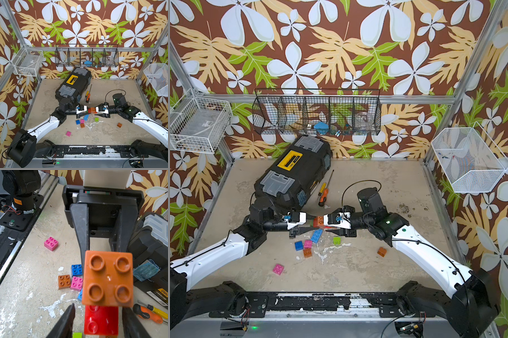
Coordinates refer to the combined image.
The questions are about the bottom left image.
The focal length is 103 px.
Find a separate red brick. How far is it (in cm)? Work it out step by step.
Position in the image: (100, 320)
Endpoints: (84, 320), (118, 321)
Span in pixels = sqrt((118 - 84)^2 + (321 - 320)^2) = 34 px
True span: about 2.9 cm
Depth = focal length * true span / span in pixels = 103 * 2.9 / 34 = 8.8 cm
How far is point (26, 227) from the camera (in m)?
0.347
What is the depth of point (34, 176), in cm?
29.9
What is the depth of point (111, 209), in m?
0.123
